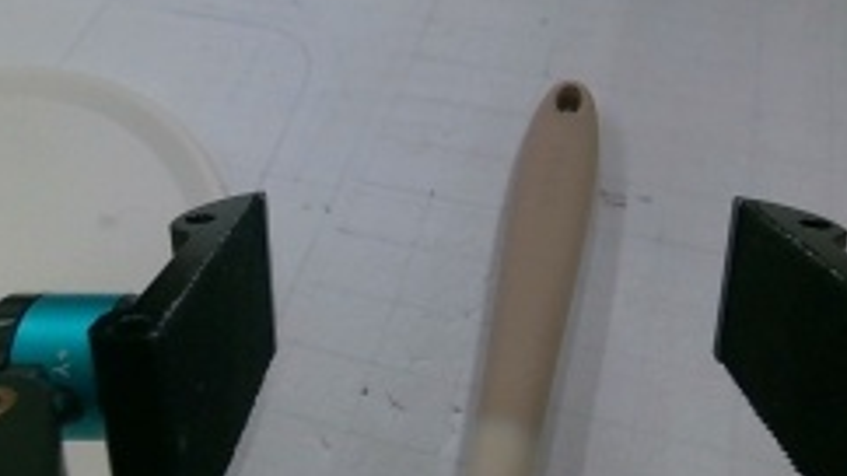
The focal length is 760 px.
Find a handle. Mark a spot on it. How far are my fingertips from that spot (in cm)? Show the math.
Where the fingertips would meet: pixel (488, 260), depth ≈ 11.4 cm
Handle: pixel (547, 246), depth ≈ 20.9 cm
Ahead = object depth − fingertip depth = 20.9 − 11.4 = 9.5 cm
Right of the fingertips ≈ 2.4 cm
Down from the fingertips ≈ 0.3 cm
Total distance = √(ahead² + right² + down²) = √(9.5² + 2.4² + 0.3²) = 9.8 cm
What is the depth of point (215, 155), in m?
0.26
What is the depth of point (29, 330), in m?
0.08
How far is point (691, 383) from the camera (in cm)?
20.0
